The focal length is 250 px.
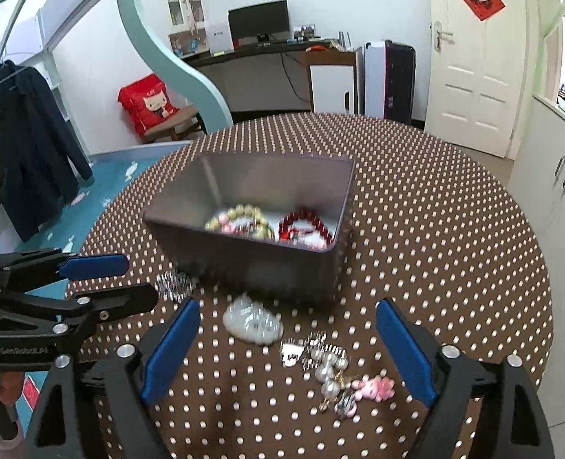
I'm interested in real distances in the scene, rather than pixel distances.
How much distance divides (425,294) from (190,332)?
0.16 m

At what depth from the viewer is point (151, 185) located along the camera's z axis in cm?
34.2

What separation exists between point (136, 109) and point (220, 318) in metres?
1.83

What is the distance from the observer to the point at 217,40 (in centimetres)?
174.2

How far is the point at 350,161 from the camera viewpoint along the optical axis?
182mm

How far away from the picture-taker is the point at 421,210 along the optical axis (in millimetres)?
228

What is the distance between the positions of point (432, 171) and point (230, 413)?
0.33m

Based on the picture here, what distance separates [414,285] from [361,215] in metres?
0.09

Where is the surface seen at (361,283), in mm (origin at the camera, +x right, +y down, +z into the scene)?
(60, 41, 182)

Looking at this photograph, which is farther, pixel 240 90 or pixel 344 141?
pixel 240 90

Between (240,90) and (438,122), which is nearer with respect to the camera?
(438,122)

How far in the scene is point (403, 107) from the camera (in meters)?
1.40

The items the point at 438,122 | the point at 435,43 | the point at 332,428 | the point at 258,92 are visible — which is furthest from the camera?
the point at 258,92

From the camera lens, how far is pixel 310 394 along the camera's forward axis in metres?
0.13

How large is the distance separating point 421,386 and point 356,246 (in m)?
0.16

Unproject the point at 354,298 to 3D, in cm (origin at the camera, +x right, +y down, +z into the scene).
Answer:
(5.3, 5.1, 17.5)

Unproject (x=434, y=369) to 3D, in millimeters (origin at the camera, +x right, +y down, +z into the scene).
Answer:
(48, 44, 60)

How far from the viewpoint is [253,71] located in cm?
198.6

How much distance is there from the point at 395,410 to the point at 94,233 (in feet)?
1.27

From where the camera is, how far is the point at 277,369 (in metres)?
0.14

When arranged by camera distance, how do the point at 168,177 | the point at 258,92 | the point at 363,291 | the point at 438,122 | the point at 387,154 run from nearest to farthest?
the point at 363,291, the point at 387,154, the point at 168,177, the point at 438,122, the point at 258,92

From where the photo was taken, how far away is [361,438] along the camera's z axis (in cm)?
10.4

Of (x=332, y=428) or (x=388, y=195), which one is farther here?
(x=388, y=195)
